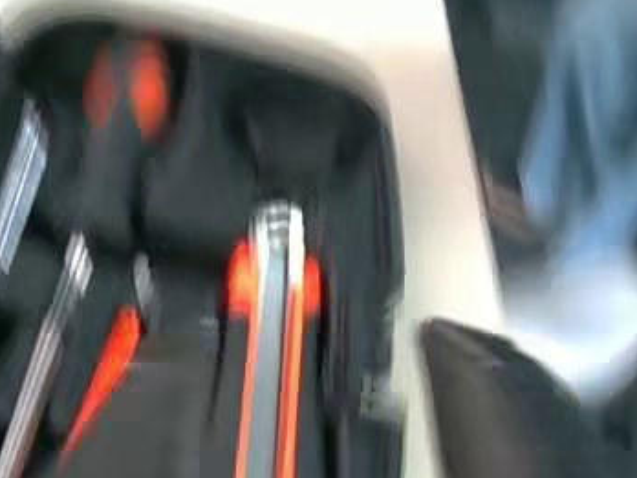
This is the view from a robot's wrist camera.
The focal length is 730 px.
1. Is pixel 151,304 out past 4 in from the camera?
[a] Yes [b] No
a
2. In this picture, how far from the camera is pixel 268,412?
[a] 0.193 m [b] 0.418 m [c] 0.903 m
a
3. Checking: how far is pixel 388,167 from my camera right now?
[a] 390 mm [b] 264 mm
b
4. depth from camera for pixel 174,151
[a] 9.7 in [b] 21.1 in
a
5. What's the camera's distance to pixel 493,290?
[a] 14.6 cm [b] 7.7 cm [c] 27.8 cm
c
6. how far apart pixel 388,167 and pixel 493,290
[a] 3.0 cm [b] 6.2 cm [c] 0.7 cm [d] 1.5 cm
b
